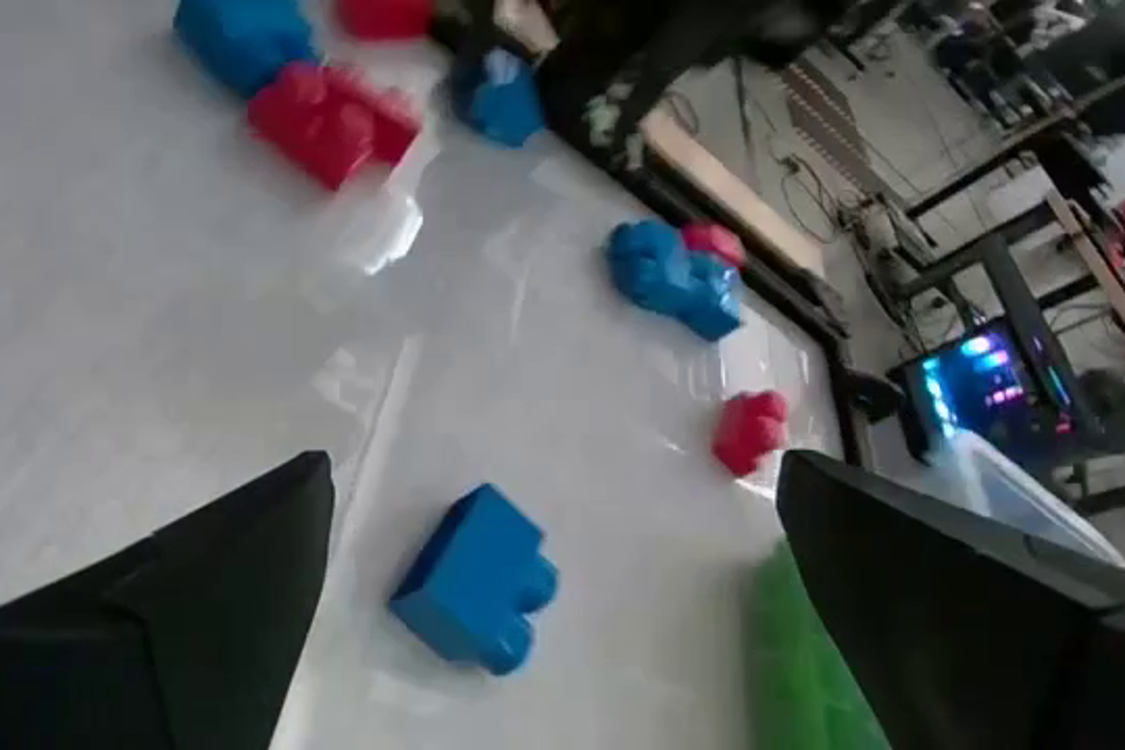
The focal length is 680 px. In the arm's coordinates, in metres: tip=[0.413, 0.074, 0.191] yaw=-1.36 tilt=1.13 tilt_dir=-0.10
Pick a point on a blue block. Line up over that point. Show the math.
Blue block: at (482, 580)
Spot straight below the gripper: (218, 713)
Offset right in the image ≈ 0.087 m
Offset up in the image ≈ 0.056 m
Image right, in the arm's axes = (cos(yaw), sin(yaw)) = (cos(-1.36), sin(-1.36)) = (0.209, -0.978)
Image up, in the arm's axes = (-sin(yaw), cos(yaw)) = (0.978, 0.209)
Move = offset right × image right + offset up × image up = 0.087 × (0.209, -0.978) + 0.056 × (0.978, 0.209) = (0.073, -0.073) m
New position = tip + move = (0.413, 0.074) + (0.073, -0.073) = (0.486, 0.001) m
Distance to move = √(0.073² + (-0.073)²) = 0.103 m
Lined up already (within 0.02 m)? 0.103 ≥ 0.02, so no
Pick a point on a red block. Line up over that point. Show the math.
Red block: at (751, 428)
Spot straight below the gripper: (218, 713)
Offset right in the image ≈ 0.304 m
Offset up in the image ≈ 0.213 m
Image right, in the arm's axes = (cos(yaw), sin(yaw)) = (cos(-1.36), sin(-1.36)) = (0.209, -0.978)
Image up, in the arm's axes = (-sin(yaw), cos(yaw)) = (0.978, 0.209)
Move = offset right × image right + offset up × image up = 0.304 × (0.209, -0.978) + 0.213 × (0.978, 0.209) = (0.272, -0.253) m
New position = tip + move = (0.413, 0.074) + (0.272, -0.253) = (0.685, -0.179) m
Distance to move = √(0.272² + (-0.253)²) = 0.371 m
Lined up already (within 0.02 m)? 0.371 ≥ 0.02, so no
